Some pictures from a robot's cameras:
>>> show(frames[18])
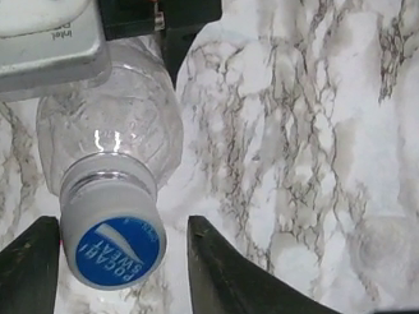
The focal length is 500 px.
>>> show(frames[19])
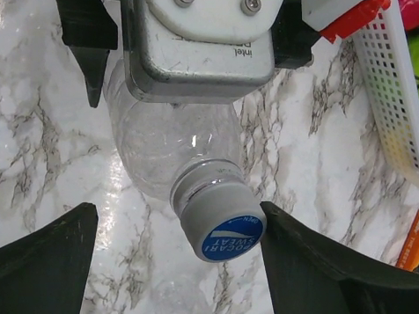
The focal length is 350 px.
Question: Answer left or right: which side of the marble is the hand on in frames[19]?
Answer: right

